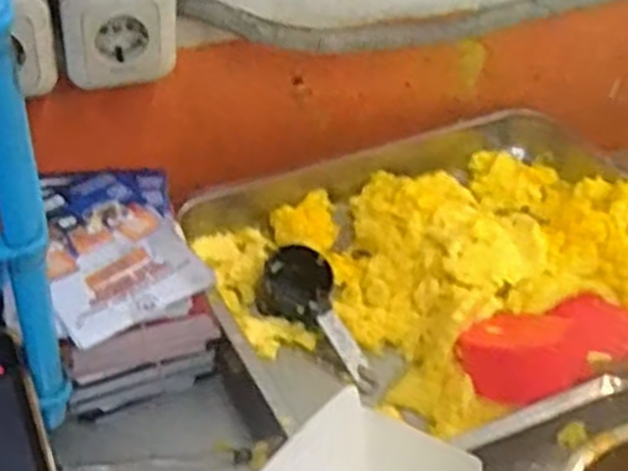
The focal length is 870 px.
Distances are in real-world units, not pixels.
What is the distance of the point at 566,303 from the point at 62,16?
1.352 feet

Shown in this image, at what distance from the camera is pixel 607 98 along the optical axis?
0.881 m

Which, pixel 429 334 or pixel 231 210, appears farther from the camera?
pixel 231 210

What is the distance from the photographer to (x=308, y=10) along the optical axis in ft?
2.312

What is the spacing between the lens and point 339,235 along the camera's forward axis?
0.732 m

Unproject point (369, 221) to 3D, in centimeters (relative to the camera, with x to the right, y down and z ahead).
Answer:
(4.4, -1.1, 72.4)

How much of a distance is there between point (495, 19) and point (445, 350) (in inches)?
11.25

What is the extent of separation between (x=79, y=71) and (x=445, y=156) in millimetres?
362

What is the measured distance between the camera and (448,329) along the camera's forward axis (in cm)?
61.9

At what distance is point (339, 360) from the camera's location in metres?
0.648

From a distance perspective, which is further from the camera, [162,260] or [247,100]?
[247,100]

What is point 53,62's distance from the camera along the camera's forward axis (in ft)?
1.985

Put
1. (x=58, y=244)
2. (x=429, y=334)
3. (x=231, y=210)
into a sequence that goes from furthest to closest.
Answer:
(x=231, y=210)
(x=429, y=334)
(x=58, y=244)

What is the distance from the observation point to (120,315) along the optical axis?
21.67 inches

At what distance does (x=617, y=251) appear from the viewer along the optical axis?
655 millimetres

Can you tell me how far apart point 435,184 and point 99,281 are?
31.7 cm

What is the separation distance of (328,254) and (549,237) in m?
0.169

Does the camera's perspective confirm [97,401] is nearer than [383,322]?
Yes

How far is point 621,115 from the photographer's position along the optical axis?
904 millimetres

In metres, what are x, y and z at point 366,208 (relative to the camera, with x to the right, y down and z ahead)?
(0.043, -0.023, 0.736)

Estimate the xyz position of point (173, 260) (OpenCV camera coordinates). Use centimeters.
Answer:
(-9.6, 1.7, 58.6)

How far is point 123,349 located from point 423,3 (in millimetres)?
375

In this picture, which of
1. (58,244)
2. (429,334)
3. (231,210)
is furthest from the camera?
(231,210)
